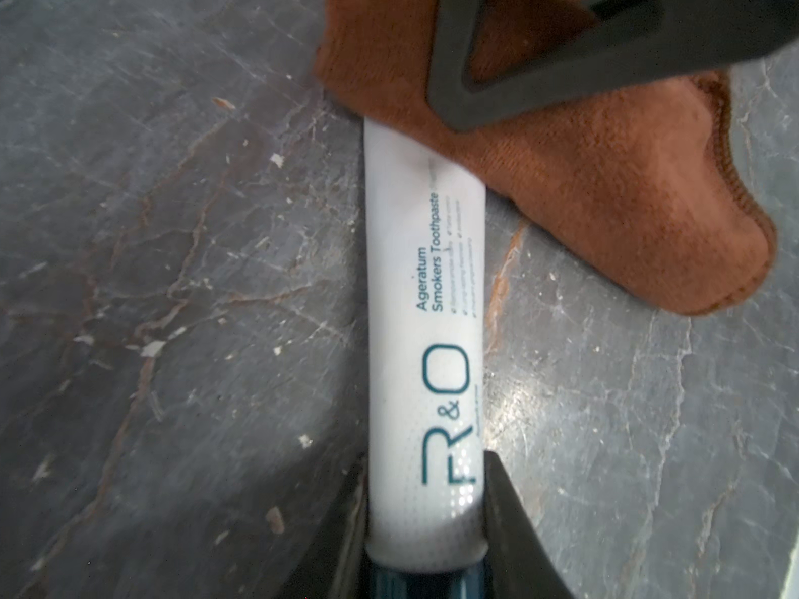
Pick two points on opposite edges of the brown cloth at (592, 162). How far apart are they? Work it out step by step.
Actual size ≈ 15.8 cm
Edges: (331, 91), (761, 209)
Size in the image = √((761 - 331)² + (209 - 91)²) = 446 px
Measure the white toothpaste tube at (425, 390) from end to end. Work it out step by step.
Actual size ≈ 10.6 cm
Edges: (424, 147), (427, 573)
Size in the image = √((427 - 424)² + (573 - 147)²) = 426 px
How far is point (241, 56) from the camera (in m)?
0.119
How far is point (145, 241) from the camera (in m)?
0.098
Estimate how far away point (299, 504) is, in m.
0.093
